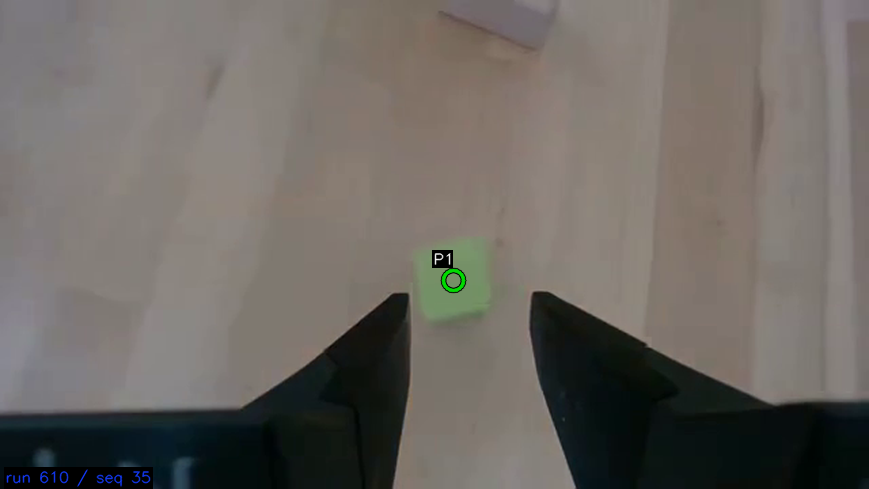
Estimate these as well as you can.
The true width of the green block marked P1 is 3.6 cm.
